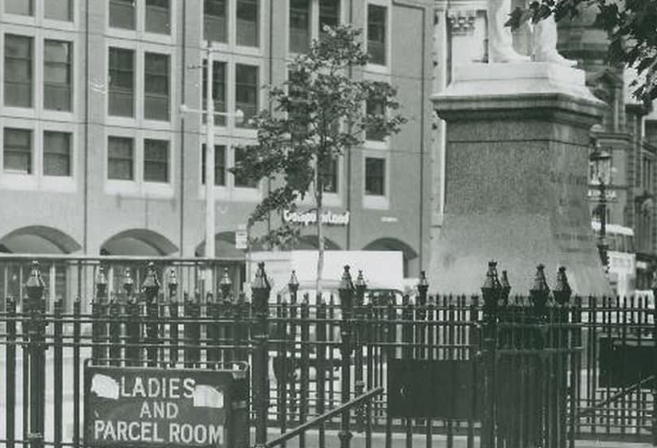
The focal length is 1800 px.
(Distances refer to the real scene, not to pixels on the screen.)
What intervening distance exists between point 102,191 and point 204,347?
53.2 meters

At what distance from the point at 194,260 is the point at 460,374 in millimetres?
28029

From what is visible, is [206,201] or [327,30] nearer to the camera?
[327,30]

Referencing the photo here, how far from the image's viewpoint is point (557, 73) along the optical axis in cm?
2045

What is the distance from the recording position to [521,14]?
1295 centimetres

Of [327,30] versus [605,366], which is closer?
[605,366]

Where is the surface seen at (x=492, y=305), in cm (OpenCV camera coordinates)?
(94, 47, 1044)

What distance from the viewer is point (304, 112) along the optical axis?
56338 mm

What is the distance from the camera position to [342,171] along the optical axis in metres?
74.4

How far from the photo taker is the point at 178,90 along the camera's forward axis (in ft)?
222

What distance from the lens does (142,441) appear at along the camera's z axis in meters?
11.0

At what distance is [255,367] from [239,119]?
58.9 m

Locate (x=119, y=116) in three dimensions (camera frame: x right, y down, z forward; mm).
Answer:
(-7582, -3906, 65253)

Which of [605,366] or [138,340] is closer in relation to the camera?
[138,340]

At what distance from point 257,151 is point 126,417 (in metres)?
46.5

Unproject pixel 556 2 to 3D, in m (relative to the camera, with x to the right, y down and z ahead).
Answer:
(1.66, -1.62, 13.40)

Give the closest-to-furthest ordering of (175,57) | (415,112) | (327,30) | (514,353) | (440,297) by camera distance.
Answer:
(514,353) → (440,297) → (327,30) → (175,57) → (415,112)

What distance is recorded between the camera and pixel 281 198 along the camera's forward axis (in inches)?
2208

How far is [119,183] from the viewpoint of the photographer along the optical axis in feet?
213

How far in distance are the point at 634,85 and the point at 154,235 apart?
5219cm

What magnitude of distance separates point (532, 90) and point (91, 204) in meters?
44.5

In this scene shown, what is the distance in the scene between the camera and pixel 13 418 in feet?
37.4

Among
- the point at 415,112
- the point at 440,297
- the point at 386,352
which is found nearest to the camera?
the point at 386,352
